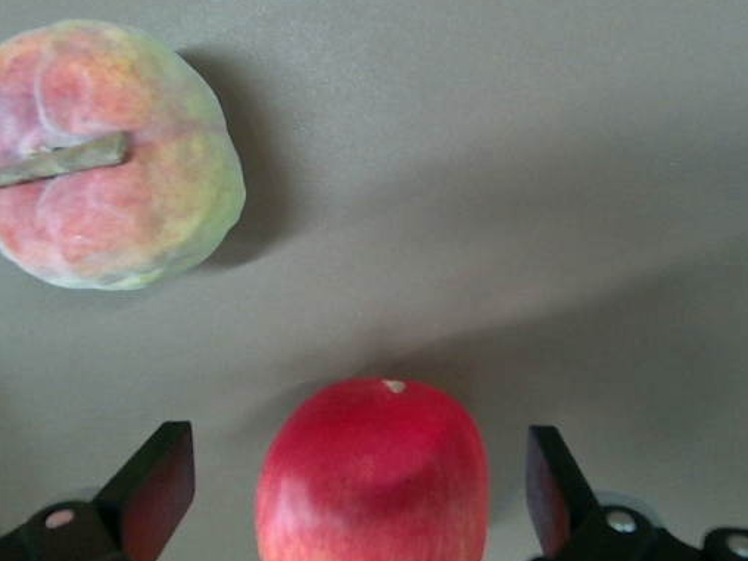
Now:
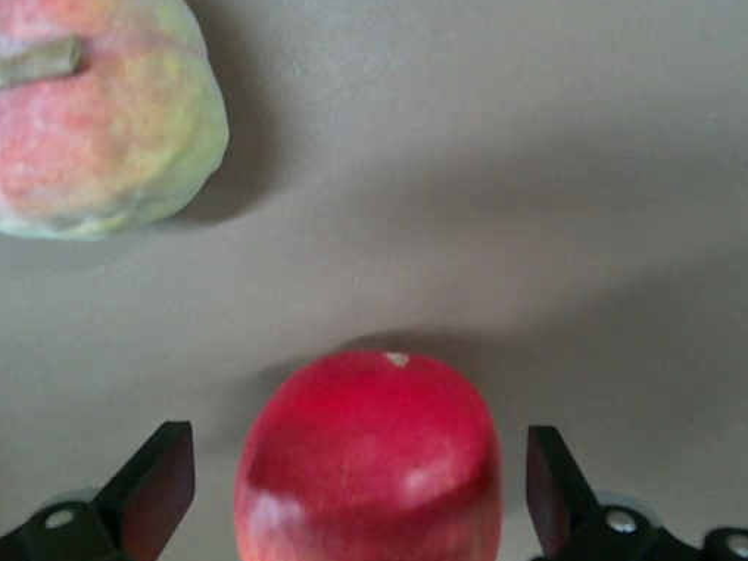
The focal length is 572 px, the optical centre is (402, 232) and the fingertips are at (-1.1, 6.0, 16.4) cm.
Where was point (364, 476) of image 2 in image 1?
[364, 490]
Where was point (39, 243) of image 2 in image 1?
[88, 293]
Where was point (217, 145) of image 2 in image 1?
[236, 205]
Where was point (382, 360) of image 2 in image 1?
[381, 387]
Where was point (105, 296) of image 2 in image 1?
[140, 332]
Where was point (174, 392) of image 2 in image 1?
[200, 413]
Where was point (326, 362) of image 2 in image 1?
[333, 390]
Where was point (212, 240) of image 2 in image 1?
[233, 281]
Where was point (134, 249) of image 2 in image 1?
[167, 291]
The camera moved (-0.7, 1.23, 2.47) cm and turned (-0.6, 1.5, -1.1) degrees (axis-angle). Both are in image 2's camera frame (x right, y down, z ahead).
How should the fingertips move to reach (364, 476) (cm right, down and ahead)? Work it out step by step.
Match in image 1: (364, 490)
Lens distortion: small
Corrected for the turn = (364, 490) rotated by (0.6, -1.5, 1.1) degrees = (344, 482)
Parallax in x = 344 − 364 = -20 px
Pixels from centre = 344 − 402 = -58 px
Depth = (focal length × move right − pixels from centre × move ahead) / parallax = (572 × (-0.7) − (-58) × 2.47) / (-20) = (-400.4 − (-143.26)) / (-20) = -257.14 / (-20) = 12.9 cm
Right of the camera = (x − centre x) × depth / focal length = (364 − 402) × 12.9 / 572 = -0.9 cm
Down from the camera = (y − centre y) × depth / focal length = (476 − 232) × 12.9 / 572 = 5.5 cm
Offset = (right, down, depth) − fingertips = (-0.9, 5.5, 12.9) − (-1.1, 6.0, 16.4) = (0.2, -0.5, -3.5) cm
If I closed now, would that point be between the fingertips? maybe
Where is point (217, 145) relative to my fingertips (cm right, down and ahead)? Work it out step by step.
Match in image 1: (236, 205)
Lens distortion: small
Corrected for the turn = (236, 205) rotated by (0.6, -1.5, 1.1) degrees = (220, 195)
Parallax in y = 195 − 145 = 50 px
Pixels from centre = 195 − 232 = -37 px
Depth = (focal length × move down − pixels from centre × move ahead) / parallax = (572 × 1.23 − (-37) × 2.47) / 50 = (703.56 − (-91.39)) / 50 = 794.95 / 50 = 15.9 cm
Right of the camera = (x − centre x) × depth / focal length = (217 − 402) × 15.9 / 572 = -5.1 cm
Down from the camera = (y − centre y) × depth / focal length = (145 − 232) × 15.9 / 572 = -2.4 cm
Offset = (right, down, depth) − fingertips = (-5.1, -2.4, 15.9) − (-1.1, 6.0, 16.4) = (-4.0, -8.4, -0.5) cm
If I closed now, would that point be between the fingertips? no
